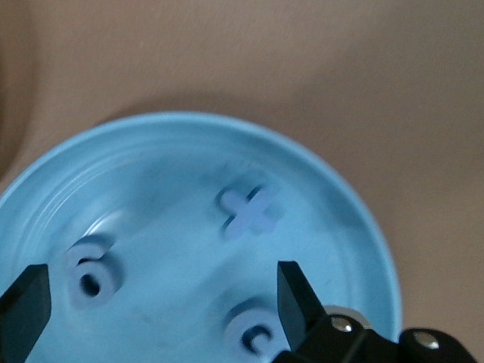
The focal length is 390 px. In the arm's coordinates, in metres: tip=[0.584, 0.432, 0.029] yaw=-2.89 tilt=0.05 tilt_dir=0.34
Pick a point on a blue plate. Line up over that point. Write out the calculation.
Blue plate: at (194, 201)
Spot straight below the gripper: (170, 240)
Gap right in the image ≈ 0.013 m
Gap up in the image ≈ 0.021 m
Image right, in the arm's axes = (cos(yaw), sin(yaw)) = (cos(-2.89), sin(-2.89)) = (-0.969, -0.249)
Image up, in the arm's axes = (-sin(yaw), cos(yaw)) = (0.249, -0.969)
Move = gap right × image right + gap up × image up = 0.013 × (-0.969, -0.249) + 0.021 × (0.249, -0.969) = (-0.007, -0.024) m
Goal = tip + move = (0.584, 0.432) + (-0.007, -0.024) = (0.577, 0.408) m
Distance to move = √((-0.007)² + (-0.024)²) = 0.025 m
Lined up to begin with (within 0.02 m)? 0.025 ≥ 0.02, so no
